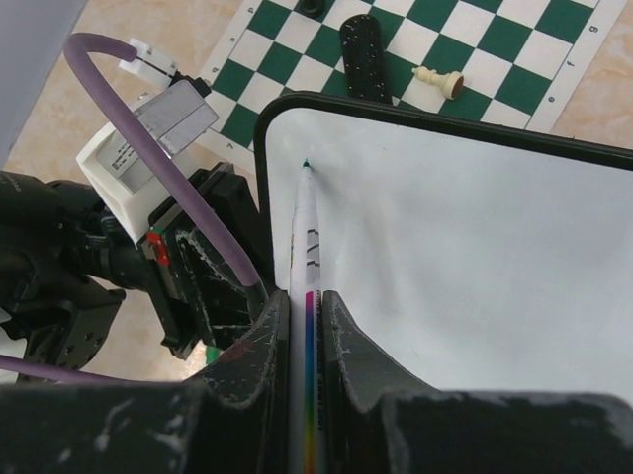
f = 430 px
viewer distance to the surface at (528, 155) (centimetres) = 15
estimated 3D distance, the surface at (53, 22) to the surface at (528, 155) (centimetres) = 58
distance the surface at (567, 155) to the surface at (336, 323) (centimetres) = 11
